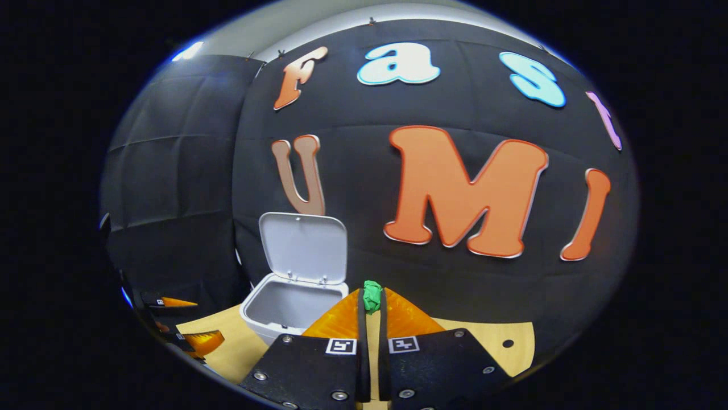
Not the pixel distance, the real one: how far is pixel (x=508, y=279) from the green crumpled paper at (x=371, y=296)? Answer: The distance is about 40.7 centimetres.
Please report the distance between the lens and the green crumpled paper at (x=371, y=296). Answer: Close to 12.6 centimetres.
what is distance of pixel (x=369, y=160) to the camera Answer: Its depth is about 41.8 centimetres.
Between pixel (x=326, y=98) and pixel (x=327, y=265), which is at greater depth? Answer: Pixel (x=326, y=98) is deeper.
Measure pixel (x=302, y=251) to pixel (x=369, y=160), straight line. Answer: Roughly 27.6 centimetres in a straight line.
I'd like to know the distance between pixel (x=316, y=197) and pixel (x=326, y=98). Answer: Around 34.6 centimetres, point to point.
